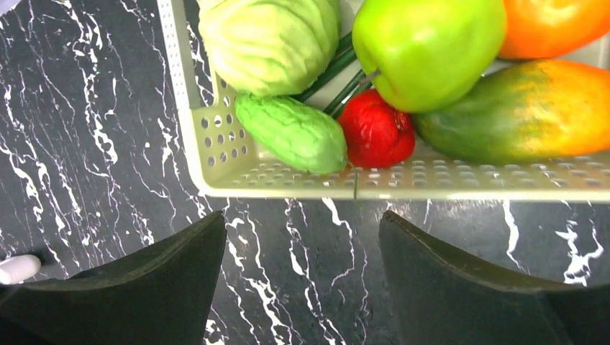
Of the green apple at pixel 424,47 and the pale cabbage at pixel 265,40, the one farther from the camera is the pale cabbage.
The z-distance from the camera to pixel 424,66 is 158 millimetres.
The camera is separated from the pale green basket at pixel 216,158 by 247 millimetres.
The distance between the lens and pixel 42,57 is 360 millimetres.
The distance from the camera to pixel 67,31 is 339 millimetres.
